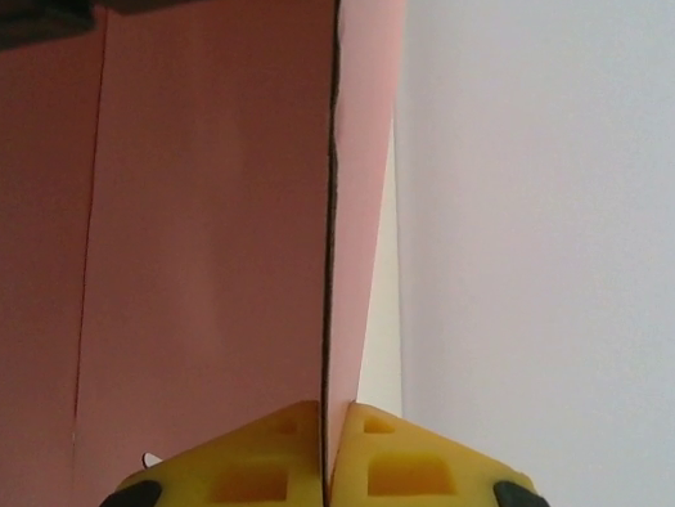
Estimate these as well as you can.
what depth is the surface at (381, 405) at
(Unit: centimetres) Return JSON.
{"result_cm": 40.9}
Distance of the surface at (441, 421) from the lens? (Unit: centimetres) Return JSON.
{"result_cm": 50.0}
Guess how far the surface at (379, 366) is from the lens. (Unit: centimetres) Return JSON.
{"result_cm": 40.2}
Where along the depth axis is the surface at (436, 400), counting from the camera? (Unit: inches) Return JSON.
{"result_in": 19.6}
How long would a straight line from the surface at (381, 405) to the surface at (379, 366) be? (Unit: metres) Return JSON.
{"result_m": 0.034}
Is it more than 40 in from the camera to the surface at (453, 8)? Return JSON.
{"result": false}
